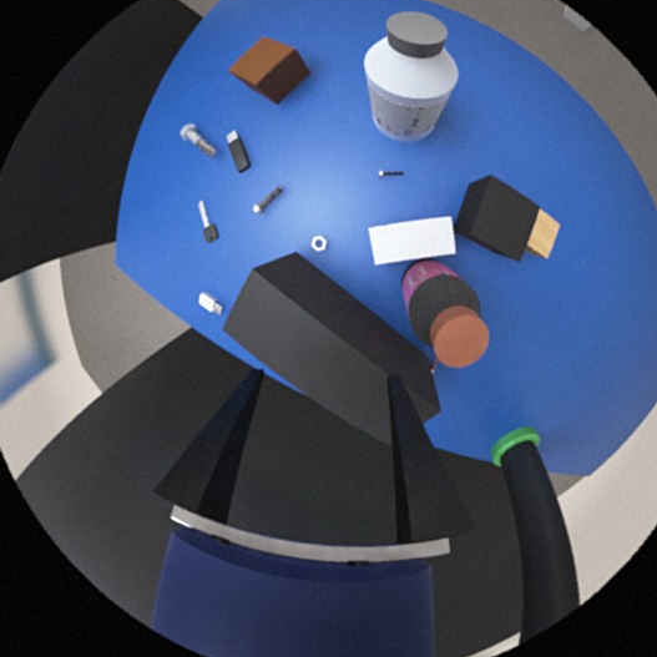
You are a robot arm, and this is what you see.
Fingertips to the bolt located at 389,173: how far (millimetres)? 174
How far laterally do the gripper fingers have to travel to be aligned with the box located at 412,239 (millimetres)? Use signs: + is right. 55
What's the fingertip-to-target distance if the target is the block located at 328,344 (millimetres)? 44
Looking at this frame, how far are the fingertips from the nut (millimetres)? 137
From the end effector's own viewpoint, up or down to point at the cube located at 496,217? up
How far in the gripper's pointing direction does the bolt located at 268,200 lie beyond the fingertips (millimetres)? 142
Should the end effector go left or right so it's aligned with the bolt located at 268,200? left
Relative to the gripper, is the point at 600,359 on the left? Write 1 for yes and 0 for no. 0
